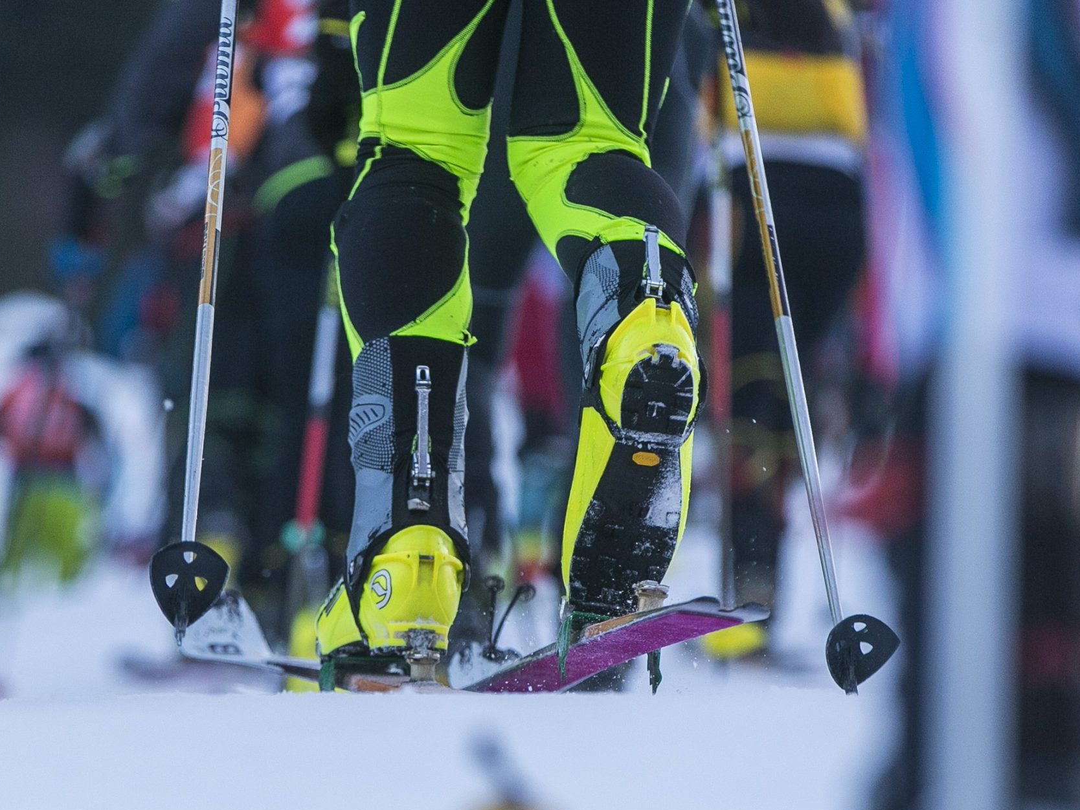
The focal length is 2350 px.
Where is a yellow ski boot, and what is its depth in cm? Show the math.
Pixel: (632, 456)
Edge pixels: (603, 615), (652, 237)
Size in pixels = sqrt((652 - 603)^2 + (615 - 237)^2) = 381 px
True size ≈ 39.3 cm
Distance = focal length * true size / size in pixels = 2350 * 39.3 / 381 = 242.4 cm
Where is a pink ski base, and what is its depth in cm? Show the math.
Pixel: (618, 645)
Edge pixels: (465, 688), (764, 608)
Size in pixels = sqrt((764 - 465)^2 + (688 - 608)^2) = 310 px
True size ≈ 32.5 cm
Distance = focal length * true size / size in pixels = 2350 * 32.5 / 310 = 246.4 cm
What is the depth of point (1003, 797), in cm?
159.5
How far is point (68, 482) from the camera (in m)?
6.453
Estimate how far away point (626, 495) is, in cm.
243.8
